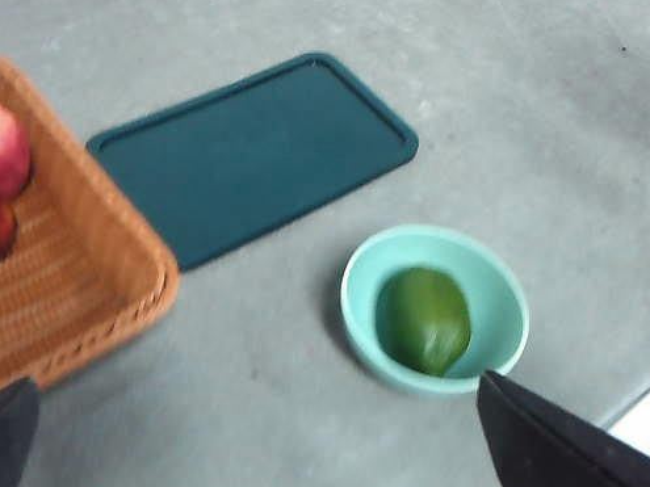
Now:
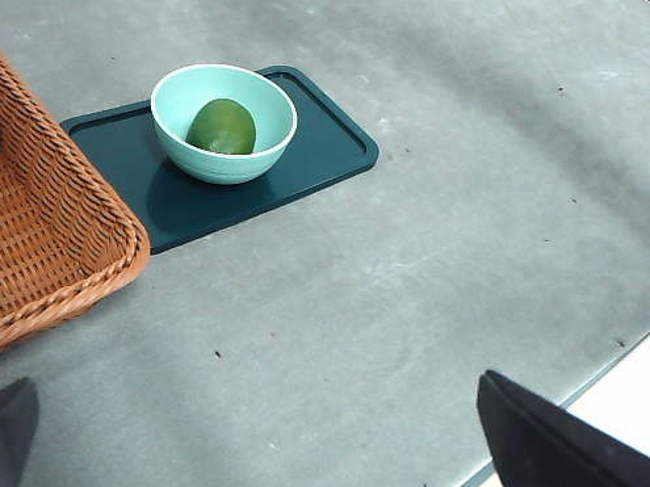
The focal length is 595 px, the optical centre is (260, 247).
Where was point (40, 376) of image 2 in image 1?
[83, 406]
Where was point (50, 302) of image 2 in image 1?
[84, 341]
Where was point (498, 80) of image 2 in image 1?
[552, 44]
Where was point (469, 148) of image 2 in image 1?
[519, 128]
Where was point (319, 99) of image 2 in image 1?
[353, 86]
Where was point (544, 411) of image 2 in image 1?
on the gripper
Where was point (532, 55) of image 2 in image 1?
[591, 11]
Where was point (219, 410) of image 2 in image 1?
[257, 434]
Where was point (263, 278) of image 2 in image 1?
[298, 291]
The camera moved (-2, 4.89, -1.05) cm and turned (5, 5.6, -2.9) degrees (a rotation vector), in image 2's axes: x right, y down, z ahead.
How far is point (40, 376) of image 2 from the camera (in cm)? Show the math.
Same point in image 1: (83, 406)
Lens distortion: small
Corrected for the turn = (83, 406) rotated by (-5, -5.6, 2.9) degrees = (2, 459)
Parallax in y = 459 − 376 = 83 px
Pixels from centre = 459 − 247 = 212 px
Depth = (focal length × move down − pixels from centre × move ahead) / parallax = (595 × 4.89 − 212 × (-1.05)) / 83 = (2909.55 − (-222.6)) / 83 = 3132.15 / 83 = 37.7 cm
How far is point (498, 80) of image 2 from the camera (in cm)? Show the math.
Same point in image 1: (552, 44)
Lens distortion: small
Corrected for the turn = (552, 44) rotated by (-5, -5.6, 2.9) degrees = (485, 120)
Parallax in y = 120 − 80 = 40 px
Pixels from centre = 120 − 247 = -127 px
Depth = (focal length × move down − pixels from centre × move ahead) / parallax = (595 × 4.89 − (-127) × (-1.05)) / 40 = (2909.55 − 133.35) / 40 = 2776.2 / 40 = 69.4 cm
